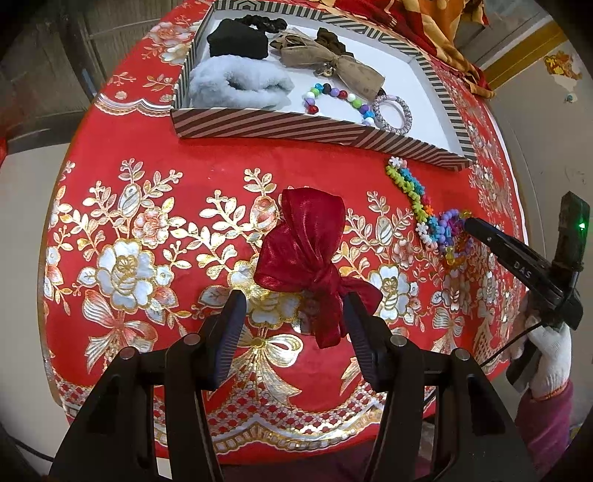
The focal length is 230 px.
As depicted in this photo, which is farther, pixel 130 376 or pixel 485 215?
pixel 485 215

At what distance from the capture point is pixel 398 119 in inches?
8.65

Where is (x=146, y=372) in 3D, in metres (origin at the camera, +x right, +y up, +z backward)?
(-0.054, -0.048, -0.061)

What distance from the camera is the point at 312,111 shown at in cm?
17.8

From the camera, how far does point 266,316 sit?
0.490 feet

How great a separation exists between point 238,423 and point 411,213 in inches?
9.37

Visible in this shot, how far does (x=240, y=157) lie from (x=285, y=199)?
0.055 metres

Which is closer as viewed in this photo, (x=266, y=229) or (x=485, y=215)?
(x=266, y=229)

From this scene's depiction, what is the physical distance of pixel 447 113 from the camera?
231 mm

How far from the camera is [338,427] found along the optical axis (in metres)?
0.146

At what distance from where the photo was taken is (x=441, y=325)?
0.192m

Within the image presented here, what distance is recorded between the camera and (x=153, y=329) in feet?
0.415

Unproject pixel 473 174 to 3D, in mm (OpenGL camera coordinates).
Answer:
(276, 104, -260)

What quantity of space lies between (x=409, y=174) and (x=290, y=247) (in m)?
0.153

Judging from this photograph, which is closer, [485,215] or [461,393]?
[461,393]

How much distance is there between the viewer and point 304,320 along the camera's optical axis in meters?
0.156

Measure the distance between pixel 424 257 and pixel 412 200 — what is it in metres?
0.057
